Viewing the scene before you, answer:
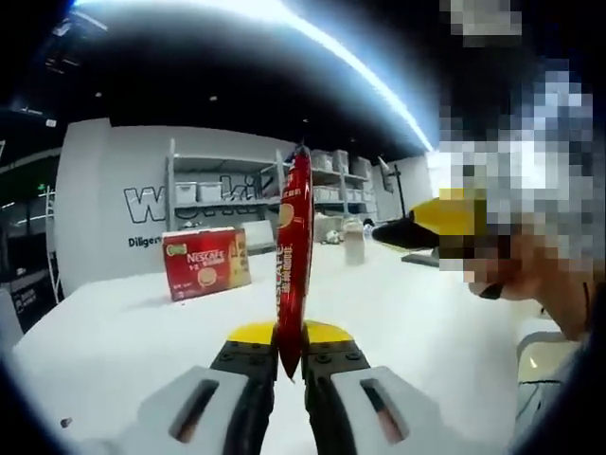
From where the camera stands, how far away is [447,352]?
0.152 metres

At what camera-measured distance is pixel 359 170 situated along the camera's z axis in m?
4.447

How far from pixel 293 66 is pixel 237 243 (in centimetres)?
220.0

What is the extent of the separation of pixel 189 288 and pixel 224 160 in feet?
7.168

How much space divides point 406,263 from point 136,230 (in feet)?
9.070

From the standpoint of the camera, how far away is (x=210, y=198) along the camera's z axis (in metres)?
2.172

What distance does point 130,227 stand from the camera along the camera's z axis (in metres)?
1.874

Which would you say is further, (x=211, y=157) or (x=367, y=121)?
(x=367, y=121)

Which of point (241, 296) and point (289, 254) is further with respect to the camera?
point (241, 296)

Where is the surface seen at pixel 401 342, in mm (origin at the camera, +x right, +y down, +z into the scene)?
(138, 149, 207)

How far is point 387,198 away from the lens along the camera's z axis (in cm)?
450.1

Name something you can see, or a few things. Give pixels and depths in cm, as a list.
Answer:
- white table (143, 332): 25.7 cm
- red Nescafe box (204, 262): 49.1 cm
- pale cup-like container (355, 243): 69.7 cm
- red coffee stick pouch (294, 256): 10.2 cm

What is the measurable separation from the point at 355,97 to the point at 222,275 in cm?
294.7

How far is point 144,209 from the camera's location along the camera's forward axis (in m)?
2.018

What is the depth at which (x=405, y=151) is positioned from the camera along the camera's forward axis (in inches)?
163.75

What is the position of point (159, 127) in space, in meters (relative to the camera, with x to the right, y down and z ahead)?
(-1.975, -1.470, 2.079)

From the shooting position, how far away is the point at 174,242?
1.433ft

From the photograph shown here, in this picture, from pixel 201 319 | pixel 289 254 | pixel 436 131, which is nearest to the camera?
pixel 289 254
